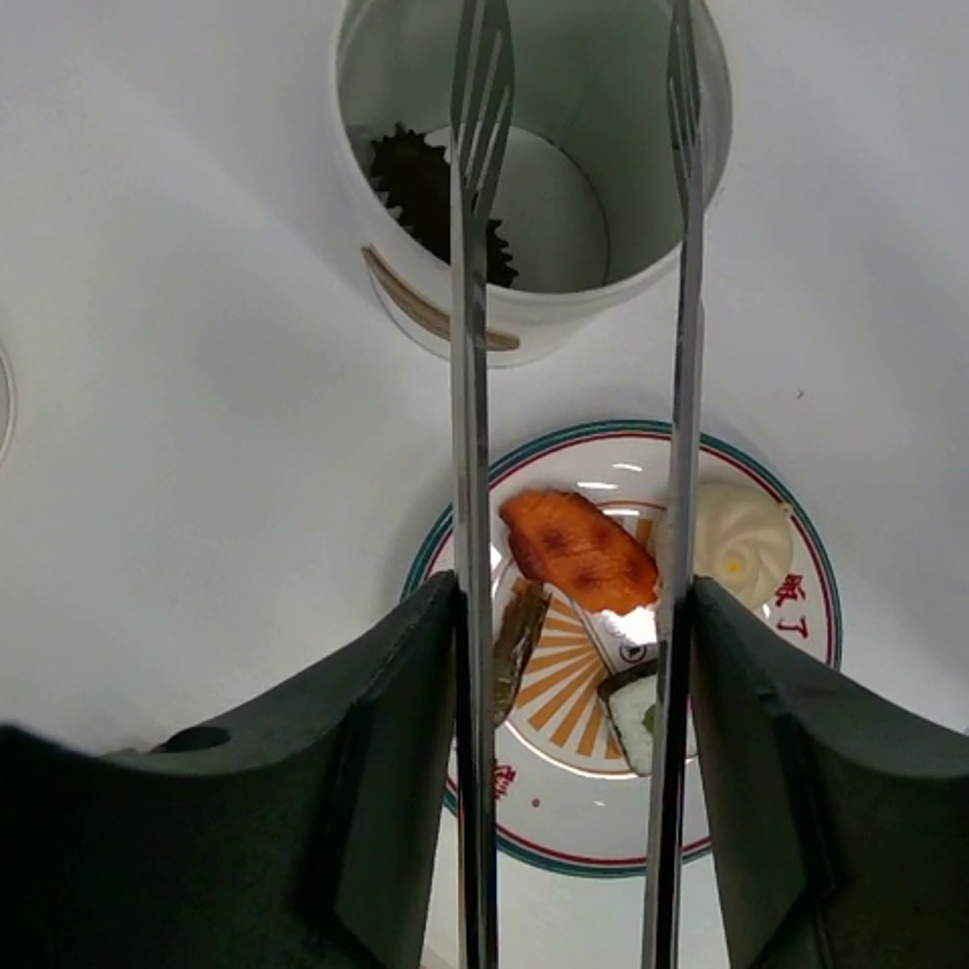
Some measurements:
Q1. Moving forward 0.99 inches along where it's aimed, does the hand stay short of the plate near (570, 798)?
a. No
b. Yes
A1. b

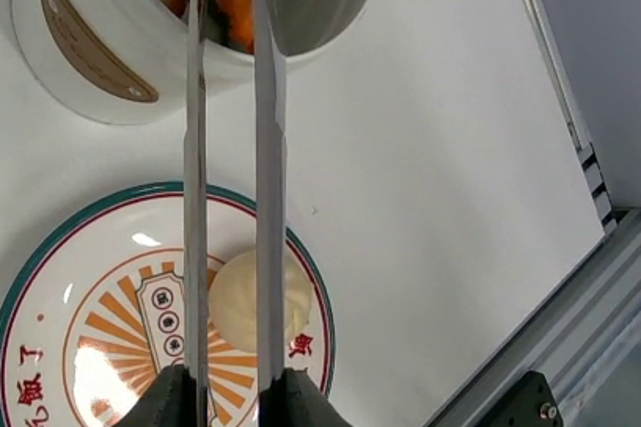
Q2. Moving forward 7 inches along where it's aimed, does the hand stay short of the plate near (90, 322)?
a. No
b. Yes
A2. a

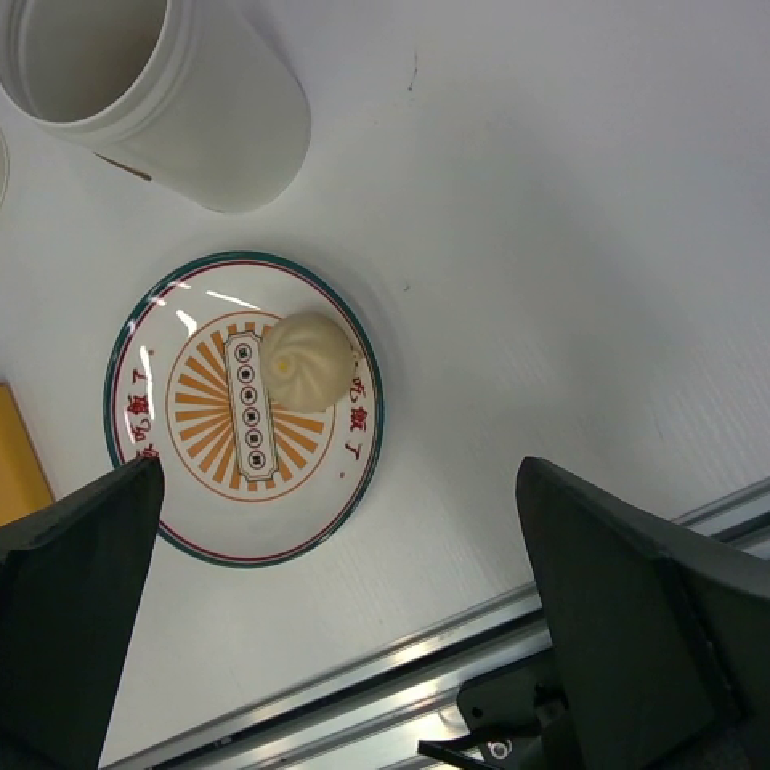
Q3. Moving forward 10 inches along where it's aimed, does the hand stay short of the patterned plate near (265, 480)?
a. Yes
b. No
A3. b

